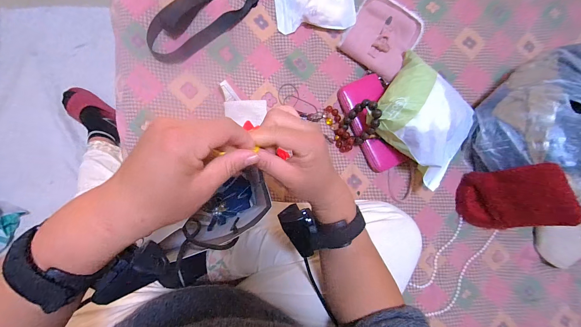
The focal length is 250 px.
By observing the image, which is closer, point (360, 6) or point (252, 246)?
point (252, 246)

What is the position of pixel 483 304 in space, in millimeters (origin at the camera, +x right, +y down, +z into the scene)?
(413, 300, 541)

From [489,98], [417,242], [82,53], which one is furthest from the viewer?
[82,53]

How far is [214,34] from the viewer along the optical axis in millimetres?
493

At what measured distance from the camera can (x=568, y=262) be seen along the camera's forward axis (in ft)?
1.85

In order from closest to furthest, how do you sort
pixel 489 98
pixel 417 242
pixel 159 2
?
1. pixel 417 242
2. pixel 159 2
3. pixel 489 98

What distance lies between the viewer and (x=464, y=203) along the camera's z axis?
1.848 feet

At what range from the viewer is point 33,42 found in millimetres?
895

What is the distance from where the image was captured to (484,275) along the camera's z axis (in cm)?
54.1

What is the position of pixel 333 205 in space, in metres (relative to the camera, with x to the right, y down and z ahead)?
(0.049, 0.048, 0.286)

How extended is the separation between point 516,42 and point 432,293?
1.957 ft

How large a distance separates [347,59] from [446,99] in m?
0.20

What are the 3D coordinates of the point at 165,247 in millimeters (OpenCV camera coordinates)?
(-145, 97, 294)

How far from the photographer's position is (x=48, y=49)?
2.969ft

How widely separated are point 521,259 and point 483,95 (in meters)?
0.38

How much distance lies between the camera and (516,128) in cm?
46.6

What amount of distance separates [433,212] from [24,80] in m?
1.35

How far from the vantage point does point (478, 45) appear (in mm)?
577

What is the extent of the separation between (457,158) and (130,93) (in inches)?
26.04

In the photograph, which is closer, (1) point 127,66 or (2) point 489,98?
(1) point 127,66

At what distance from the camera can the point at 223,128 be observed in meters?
0.20

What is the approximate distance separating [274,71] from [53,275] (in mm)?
447

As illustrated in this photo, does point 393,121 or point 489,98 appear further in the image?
point 489,98
